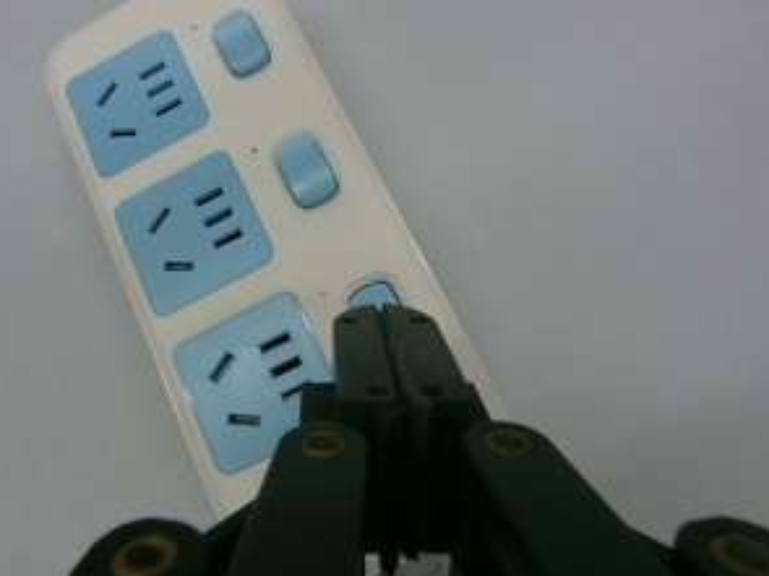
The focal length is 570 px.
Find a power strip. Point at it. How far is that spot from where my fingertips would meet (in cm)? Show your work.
Where the fingertips would meet: at (382, 350), depth ≈ 11.4 cm
Power strip: at (254, 228), depth ≈ 14.1 cm
Ahead = object depth - fingertip depth = 14.1 - 11.4 = 2.7 cm
Right of the fingertips ≈ -2.9 cm
Down from the fingertips ≈ -2.9 cm
Distance = sqrt(ahead^2 + right^2 + down^2) = sqrt(2.7^2 + (-2.9)^2 + (-2.9)^2) = 4.9 cm
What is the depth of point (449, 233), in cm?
16.3
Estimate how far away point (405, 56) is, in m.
0.176
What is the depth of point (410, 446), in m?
0.080
